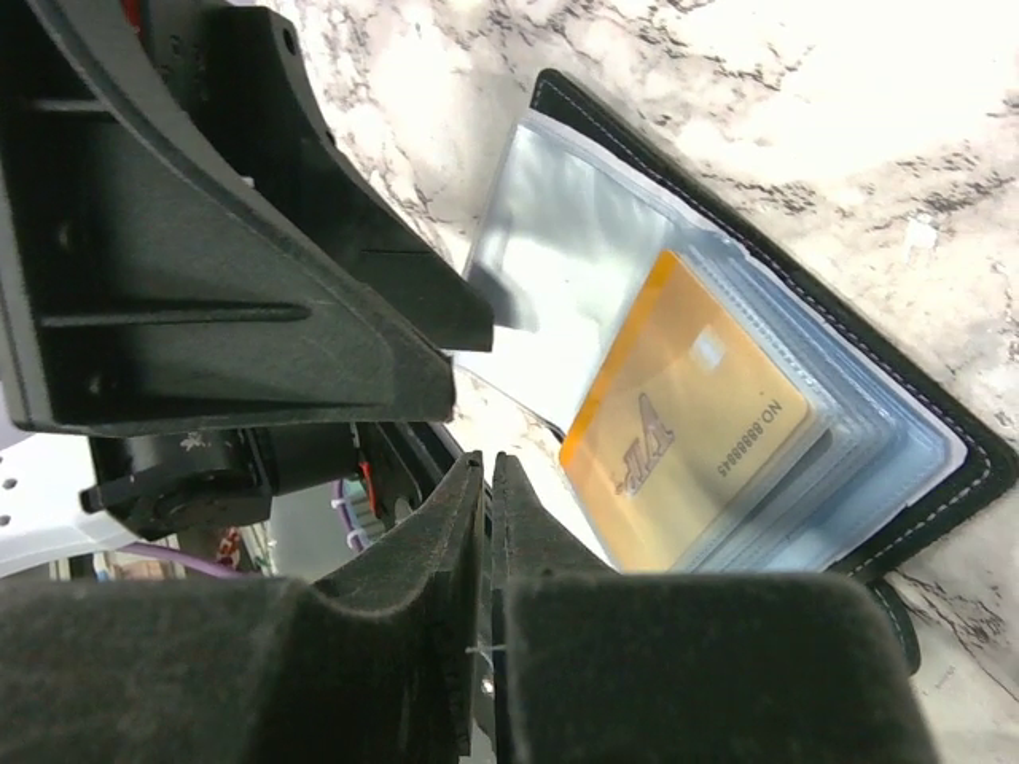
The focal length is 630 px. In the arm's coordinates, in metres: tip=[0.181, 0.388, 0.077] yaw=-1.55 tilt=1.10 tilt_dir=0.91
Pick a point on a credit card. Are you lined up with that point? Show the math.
Credit card: pixel (688, 413)
Spot straight below the gripper: (633, 430)
Offset right in the picture ≈ 0.019 m
Offset up in the picture ≈ 0.010 m
Picture right, in the arm's axes = (cos(yaw), sin(yaw)) = (cos(-1.55), sin(-1.55)) = (0.021, -1.000)
Picture up, in the arm's axes = (-sin(yaw), cos(yaw)) = (1.000, 0.021)
Move = offset right × picture right + offset up × picture up = 0.019 × (0.021, -1.000) + 0.010 × (1.000, 0.021) = (0.010, -0.019) m
Goal = tip + move = (0.181, 0.388) + (0.010, -0.019) = (0.191, 0.369) m
Distance to move = √(0.010² + (-0.019)²) = 0.021 m
Lined up (within 0.02 m)? 0.021 ≥ 0.02, so no
